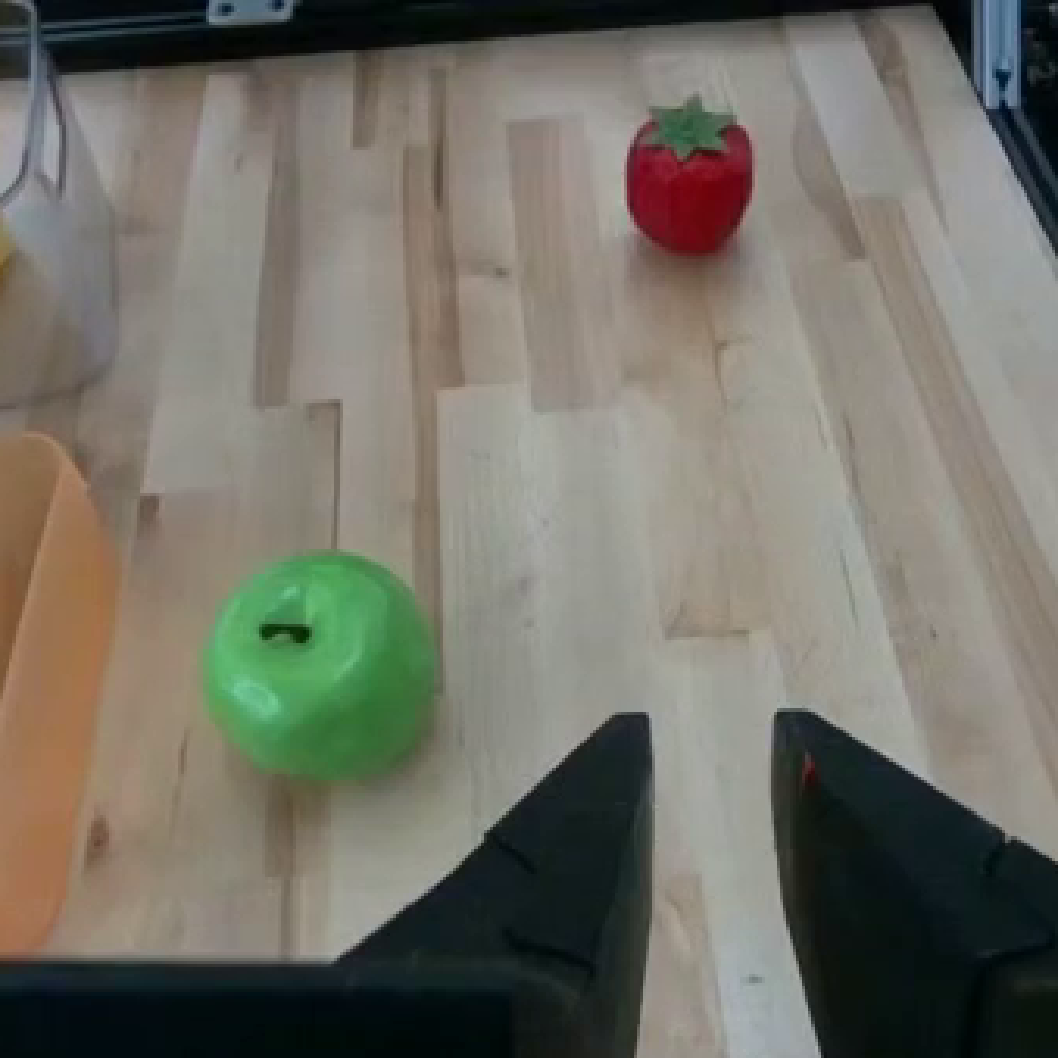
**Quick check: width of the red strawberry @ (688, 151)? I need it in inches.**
2.3

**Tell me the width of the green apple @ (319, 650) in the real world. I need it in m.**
0.074

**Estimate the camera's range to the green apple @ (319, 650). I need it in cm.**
32.8

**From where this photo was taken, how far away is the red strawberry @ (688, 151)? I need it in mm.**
472

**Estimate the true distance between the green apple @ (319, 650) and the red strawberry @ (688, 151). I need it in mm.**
294

